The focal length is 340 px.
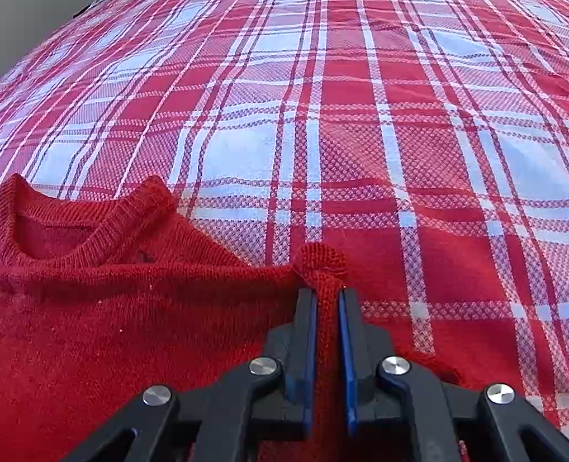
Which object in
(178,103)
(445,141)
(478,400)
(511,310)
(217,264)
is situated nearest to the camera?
(478,400)

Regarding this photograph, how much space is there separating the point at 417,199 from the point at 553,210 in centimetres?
7.2

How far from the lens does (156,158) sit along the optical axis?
203mm

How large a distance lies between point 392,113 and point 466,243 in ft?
0.312

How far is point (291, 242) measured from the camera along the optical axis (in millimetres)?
147

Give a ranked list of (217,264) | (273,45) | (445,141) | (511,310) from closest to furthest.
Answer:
(511,310) → (217,264) → (445,141) → (273,45)

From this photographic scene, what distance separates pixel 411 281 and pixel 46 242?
0.201 m

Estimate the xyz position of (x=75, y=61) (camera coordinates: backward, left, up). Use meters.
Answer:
(-0.409, 0.329, 0.248)

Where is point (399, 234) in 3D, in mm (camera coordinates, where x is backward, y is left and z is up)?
(-137, -47, -2)

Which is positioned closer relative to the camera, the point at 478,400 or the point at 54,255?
the point at 478,400

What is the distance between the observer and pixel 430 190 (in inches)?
5.80

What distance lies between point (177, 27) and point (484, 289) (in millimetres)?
440

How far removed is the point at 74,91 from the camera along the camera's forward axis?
309mm

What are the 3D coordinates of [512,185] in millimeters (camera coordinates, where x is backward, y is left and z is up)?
(-141, -112, 21)

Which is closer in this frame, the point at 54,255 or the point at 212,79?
the point at 54,255

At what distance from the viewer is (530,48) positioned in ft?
0.738

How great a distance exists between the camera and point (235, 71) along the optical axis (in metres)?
0.255

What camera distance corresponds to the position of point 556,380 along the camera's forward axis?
0.292ft

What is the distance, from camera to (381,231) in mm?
140

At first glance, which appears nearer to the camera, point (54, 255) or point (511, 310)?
point (511, 310)

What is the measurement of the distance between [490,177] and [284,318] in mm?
119

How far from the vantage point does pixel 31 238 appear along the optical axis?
0.179 metres

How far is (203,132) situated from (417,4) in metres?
0.293
